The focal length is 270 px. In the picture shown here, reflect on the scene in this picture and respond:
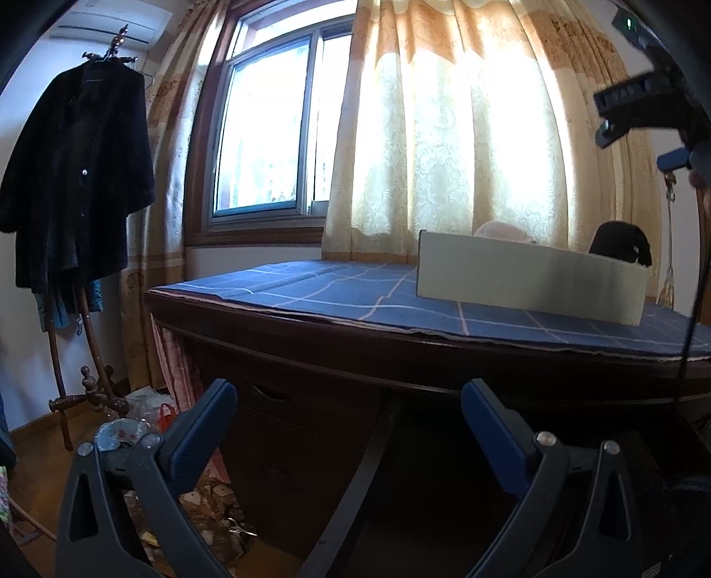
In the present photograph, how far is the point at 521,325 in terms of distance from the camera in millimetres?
228

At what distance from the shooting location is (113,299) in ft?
3.116

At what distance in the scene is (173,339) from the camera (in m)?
0.379

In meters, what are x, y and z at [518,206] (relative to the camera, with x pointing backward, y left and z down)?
(-0.603, -0.468, -0.269)

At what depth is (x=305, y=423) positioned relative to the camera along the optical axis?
1.035 ft

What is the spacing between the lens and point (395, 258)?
77.2cm

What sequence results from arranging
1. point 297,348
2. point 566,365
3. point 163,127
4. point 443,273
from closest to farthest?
point 566,365
point 297,348
point 443,273
point 163,127

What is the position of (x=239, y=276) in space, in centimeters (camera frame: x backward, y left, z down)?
(-46.9, 19.9, -5.0)

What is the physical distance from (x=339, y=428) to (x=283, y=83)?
130.3 centimetres

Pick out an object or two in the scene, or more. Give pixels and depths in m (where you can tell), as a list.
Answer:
- black coat [75,178]
- dark wooden table [400,356]: 0.212 m
- drawer [529,280]: 0.282 m

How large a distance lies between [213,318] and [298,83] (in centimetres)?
111.9

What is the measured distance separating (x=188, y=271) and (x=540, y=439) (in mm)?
1420

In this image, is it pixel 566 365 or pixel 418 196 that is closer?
pixel 566 365

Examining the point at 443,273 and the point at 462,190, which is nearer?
the point at 443,273

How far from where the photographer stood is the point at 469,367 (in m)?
0.193

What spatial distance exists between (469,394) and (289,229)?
2.945 ft

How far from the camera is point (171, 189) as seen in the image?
3.183 ft

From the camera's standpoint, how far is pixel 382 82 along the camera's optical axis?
24.41 inches
